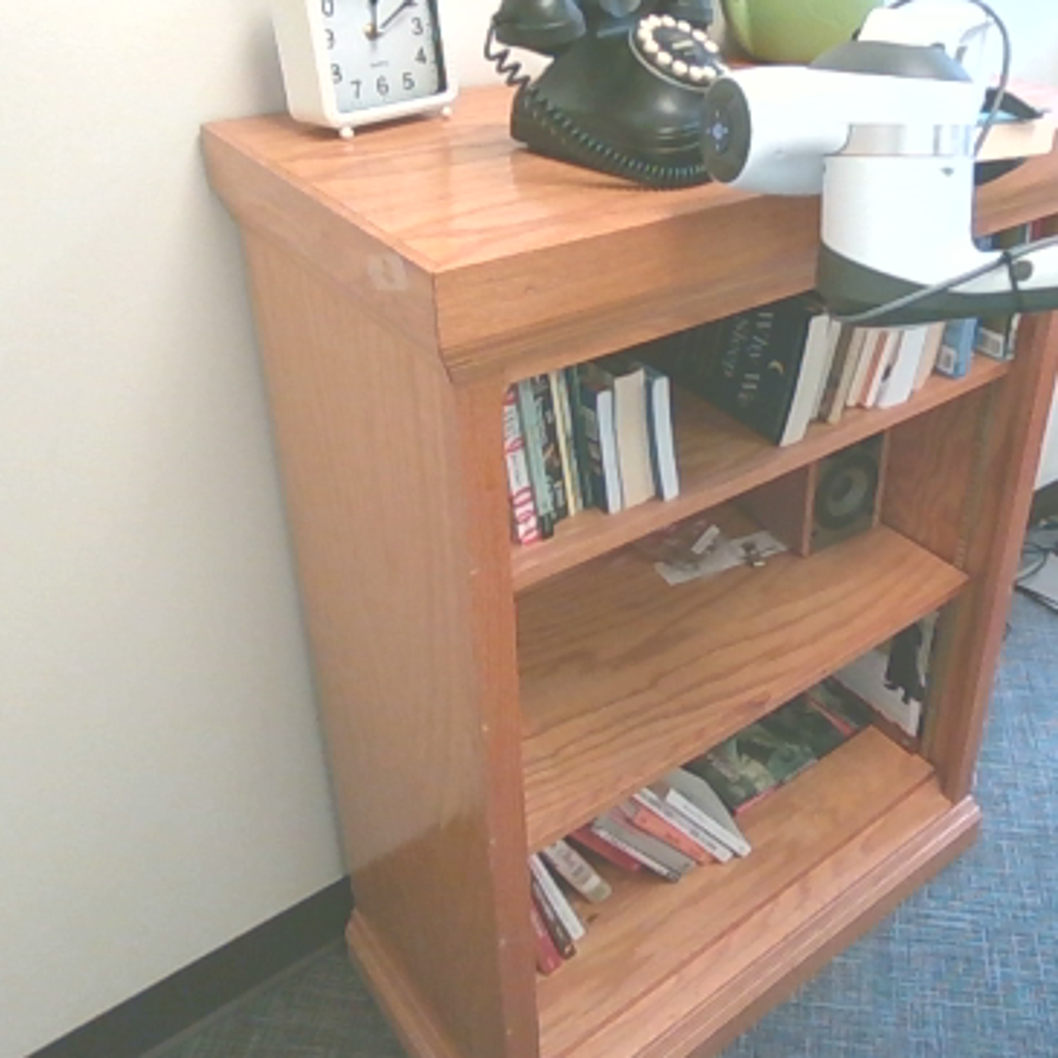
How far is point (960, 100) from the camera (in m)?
0.709
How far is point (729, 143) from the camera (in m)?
0.755
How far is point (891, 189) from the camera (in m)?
0.712
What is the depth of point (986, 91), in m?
0.913
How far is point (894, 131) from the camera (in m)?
0.704
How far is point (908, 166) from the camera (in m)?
0.708
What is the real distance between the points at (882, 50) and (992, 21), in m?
0.200
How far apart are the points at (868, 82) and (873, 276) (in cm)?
11.7
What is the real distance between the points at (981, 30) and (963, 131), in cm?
18.8
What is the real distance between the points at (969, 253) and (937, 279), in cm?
3.1
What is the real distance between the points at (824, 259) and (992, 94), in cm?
27.1
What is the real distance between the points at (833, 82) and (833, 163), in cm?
4.9
